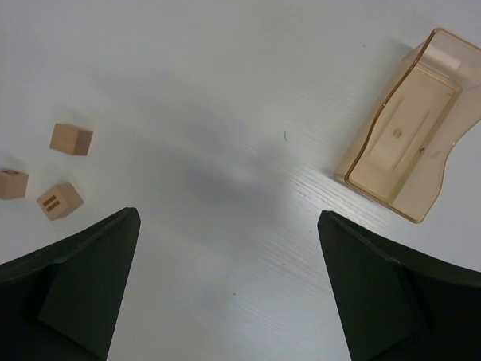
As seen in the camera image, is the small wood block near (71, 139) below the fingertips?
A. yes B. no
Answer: B
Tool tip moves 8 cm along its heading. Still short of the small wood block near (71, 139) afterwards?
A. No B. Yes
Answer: B
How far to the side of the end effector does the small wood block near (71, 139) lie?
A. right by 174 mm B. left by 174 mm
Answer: B
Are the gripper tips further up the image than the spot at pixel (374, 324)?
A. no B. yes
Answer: B
